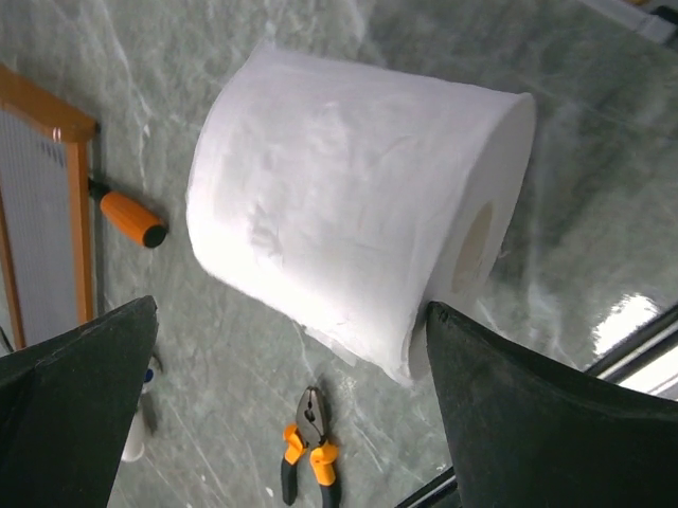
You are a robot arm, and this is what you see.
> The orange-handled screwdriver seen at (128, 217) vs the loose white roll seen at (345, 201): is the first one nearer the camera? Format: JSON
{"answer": false}
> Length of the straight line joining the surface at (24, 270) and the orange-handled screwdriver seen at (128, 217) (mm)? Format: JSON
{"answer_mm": 277}
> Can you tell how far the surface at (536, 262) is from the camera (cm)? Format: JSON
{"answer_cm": 22.3}
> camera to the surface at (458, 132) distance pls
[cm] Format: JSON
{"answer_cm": 12.9}
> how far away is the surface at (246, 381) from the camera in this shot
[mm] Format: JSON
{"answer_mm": 380}
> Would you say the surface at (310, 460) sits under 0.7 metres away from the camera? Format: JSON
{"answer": true}
